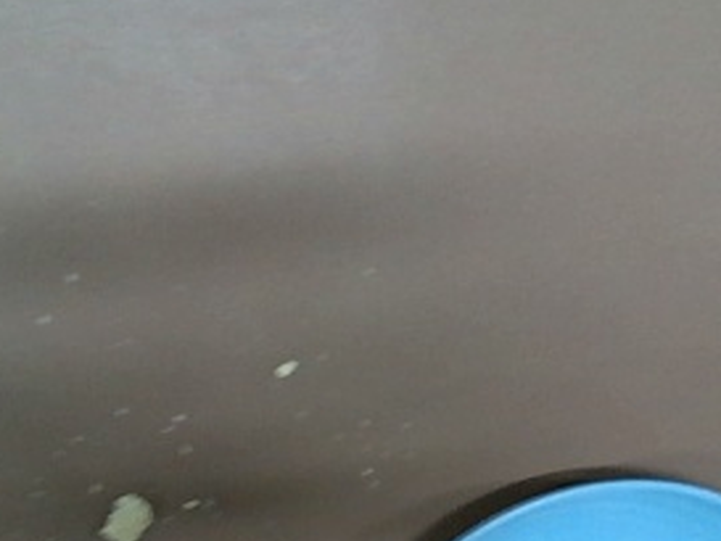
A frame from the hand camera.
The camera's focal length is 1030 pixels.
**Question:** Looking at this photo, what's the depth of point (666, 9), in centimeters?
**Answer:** 34.7cm

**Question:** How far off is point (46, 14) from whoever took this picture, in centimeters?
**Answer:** 31.3cm

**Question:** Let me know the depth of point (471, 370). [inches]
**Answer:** 14.0in

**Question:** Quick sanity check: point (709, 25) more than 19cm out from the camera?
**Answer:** yes

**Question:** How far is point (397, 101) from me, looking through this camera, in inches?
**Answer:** 13.2in

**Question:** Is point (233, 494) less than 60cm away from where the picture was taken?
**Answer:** yes

